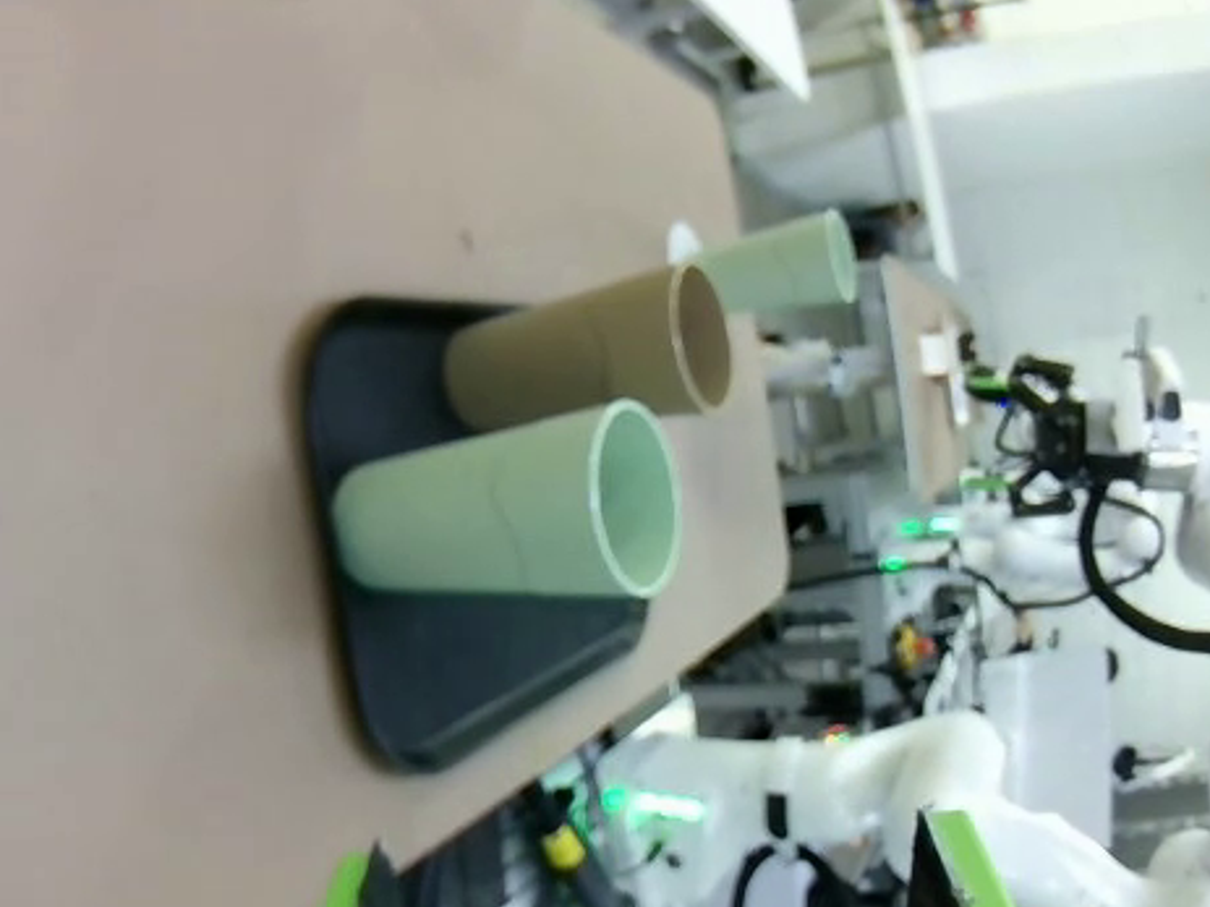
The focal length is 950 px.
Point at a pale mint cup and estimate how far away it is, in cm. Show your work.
Pixel: (795, 262)
Endpoints: (768, 229), (788, 307)
Size in the image = √((788 − 768)² + (307 − 229)²) = 81 px
Real size ≈ 7.6 cm
Depth = focal length × real size ÷ size in the image = 950 × 7.6 ÷ 81 = 89.1 cm
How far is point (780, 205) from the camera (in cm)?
411.6
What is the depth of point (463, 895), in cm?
73.8
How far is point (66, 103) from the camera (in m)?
0.344
